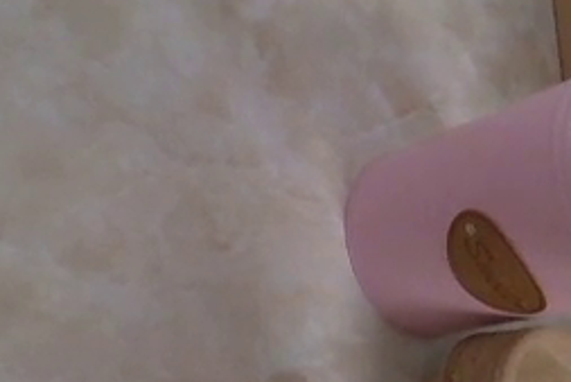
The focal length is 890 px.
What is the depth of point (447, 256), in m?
0.410
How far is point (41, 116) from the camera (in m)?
0.388
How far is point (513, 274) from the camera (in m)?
0.389
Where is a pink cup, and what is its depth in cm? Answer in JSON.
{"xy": [484, 224], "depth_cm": 39.0}
